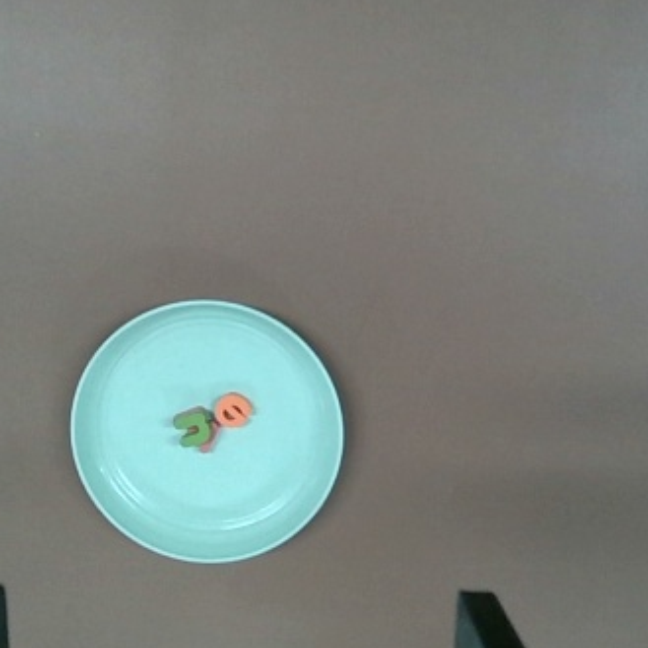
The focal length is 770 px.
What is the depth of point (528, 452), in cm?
57.1
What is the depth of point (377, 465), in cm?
57.8
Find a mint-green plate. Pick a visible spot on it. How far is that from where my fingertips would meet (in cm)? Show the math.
Where the fingertips would meet: at (238, 607), depth ≈ 16.4 cm
Mint-green plate: at (219, 505), depth ≈ 58.7 cm
Forward = object depth - fingertip depth = 58.7 - 16.4 = 42.3 cm
Right of the fingertips ≈ -4.2 cm
Down from the fingertips ≈ 7.5 cm
Total distance = sqrt(forward^2 + right^2 + down^2) = sqrt(42.3^2 + (-4.2)^2 + 7.5^2) = 43.2 cm
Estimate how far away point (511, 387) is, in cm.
56.3
